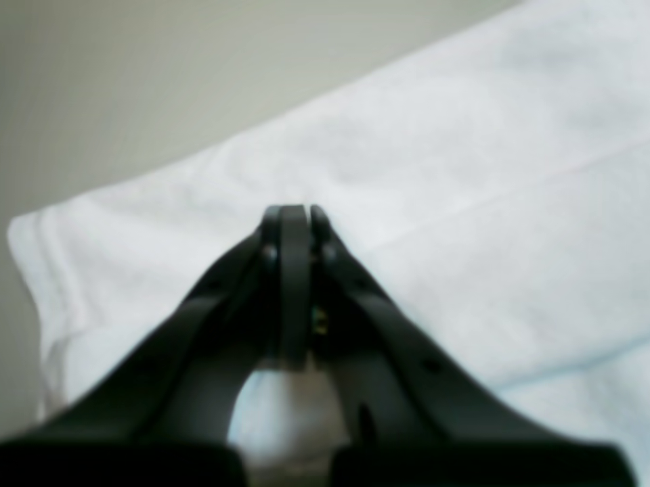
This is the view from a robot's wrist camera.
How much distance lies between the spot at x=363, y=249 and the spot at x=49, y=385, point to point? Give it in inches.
5.9in

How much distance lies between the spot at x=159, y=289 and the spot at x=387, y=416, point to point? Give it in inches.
4.7in

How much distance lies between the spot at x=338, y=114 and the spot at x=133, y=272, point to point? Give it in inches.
4.5in

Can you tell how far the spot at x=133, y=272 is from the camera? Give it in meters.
0.159m

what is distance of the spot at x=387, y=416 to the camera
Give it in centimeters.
6.9cm

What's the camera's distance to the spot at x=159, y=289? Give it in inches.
6.1in

